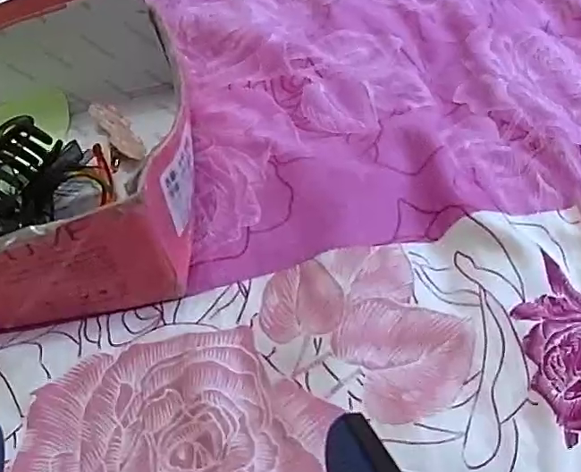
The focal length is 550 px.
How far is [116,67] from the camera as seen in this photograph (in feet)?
0.975

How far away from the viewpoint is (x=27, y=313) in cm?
19.5

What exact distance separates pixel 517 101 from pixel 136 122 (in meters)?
0.208

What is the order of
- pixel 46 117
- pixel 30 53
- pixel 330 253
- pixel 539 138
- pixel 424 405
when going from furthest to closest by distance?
pixel 46 117 > pixel 30 53 > pixel 539 138 > pixel 330 253 > pixel 424 405

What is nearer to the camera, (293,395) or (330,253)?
(293,395)

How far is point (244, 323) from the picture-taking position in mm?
192

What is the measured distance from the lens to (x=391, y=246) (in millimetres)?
209

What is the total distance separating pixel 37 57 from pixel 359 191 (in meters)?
0.199

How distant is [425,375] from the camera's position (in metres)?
0.170

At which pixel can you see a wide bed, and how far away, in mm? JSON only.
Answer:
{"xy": [427, 36], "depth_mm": 322}

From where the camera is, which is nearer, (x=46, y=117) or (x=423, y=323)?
(x=423, y=323)

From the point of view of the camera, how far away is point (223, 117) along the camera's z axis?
0.277 metres

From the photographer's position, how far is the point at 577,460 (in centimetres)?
14.4

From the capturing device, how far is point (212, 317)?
0.646ft

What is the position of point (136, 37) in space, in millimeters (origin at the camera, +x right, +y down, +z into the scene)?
(-81, -112, 283)

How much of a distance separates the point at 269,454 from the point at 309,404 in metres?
0.021

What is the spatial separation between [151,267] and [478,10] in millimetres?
287

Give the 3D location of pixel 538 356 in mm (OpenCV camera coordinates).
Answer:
(86, 38, 170)
